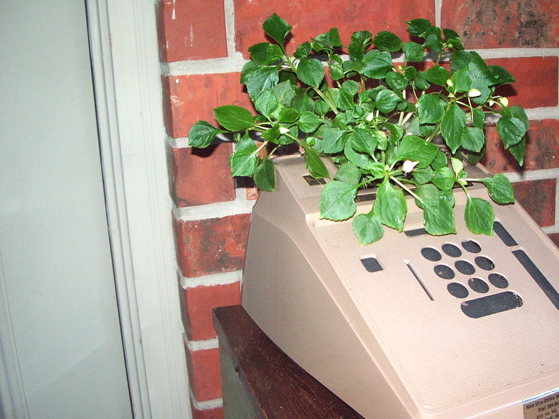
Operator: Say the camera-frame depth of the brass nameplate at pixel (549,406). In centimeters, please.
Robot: About 58.2 cm.
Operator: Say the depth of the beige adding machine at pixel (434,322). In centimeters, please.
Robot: About 58.9 cm.
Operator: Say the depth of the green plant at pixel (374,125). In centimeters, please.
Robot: About 65.2 cm.
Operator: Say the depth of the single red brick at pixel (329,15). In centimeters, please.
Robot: About 81.7 cm.
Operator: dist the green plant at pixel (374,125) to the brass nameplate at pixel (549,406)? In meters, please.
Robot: About 0.254 m.
